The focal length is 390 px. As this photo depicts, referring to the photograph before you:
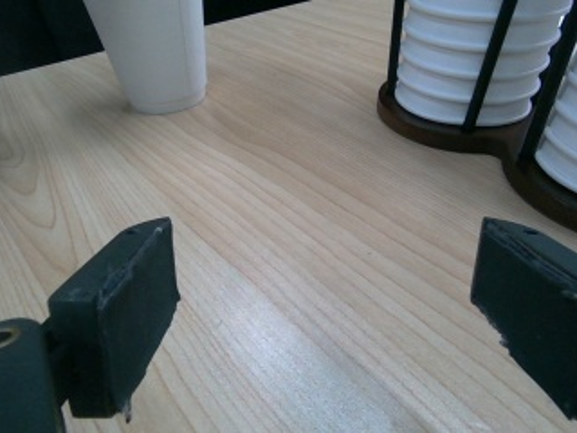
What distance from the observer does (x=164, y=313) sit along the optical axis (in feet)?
0.28

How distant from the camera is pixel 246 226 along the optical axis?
19.2cm

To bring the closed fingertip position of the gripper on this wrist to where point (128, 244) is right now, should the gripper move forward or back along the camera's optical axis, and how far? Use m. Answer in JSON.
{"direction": "back", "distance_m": 0.033}

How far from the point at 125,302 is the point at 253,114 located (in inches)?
9.08

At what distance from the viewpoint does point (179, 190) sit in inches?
8.54

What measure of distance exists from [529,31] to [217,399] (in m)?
0.22

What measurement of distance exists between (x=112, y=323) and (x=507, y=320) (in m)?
0.08

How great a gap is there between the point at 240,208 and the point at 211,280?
0.05 meters

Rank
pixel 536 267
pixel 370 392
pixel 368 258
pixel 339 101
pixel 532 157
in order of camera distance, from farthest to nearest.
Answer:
pixel 339 101 → pixel 532 157 → pixel 368 258 → pixel 370 392 → pixel 536 267

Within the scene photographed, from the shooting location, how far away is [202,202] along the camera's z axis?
0.21m

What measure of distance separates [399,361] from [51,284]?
14.6 centimetres

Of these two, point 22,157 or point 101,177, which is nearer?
point 101,177

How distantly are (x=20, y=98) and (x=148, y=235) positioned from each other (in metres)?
0.33

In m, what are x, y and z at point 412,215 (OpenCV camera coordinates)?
(0.061, 0.000, 0.193)

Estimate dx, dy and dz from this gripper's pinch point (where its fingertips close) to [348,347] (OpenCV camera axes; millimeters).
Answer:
(13, 41, 29)

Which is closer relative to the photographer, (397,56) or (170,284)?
(170,284)

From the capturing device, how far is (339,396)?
0.13 meters

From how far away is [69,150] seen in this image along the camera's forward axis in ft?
0.84

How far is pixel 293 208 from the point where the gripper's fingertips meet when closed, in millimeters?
90

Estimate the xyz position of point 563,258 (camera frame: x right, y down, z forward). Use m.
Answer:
(0.053, 0.008, 0.075)

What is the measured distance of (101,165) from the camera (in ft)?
0.79

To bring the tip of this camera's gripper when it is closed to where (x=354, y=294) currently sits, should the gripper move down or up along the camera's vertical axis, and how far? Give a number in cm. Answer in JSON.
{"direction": "down", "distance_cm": 2.5}

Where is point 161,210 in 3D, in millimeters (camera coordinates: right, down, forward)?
(-66, -3, 205)

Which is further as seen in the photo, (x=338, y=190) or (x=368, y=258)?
(x=338, y=190)

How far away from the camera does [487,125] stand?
0.23m

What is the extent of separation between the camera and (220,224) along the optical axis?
19.4 centimetres

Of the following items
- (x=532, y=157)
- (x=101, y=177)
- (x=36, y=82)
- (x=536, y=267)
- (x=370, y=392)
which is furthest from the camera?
(x=36, y=82)
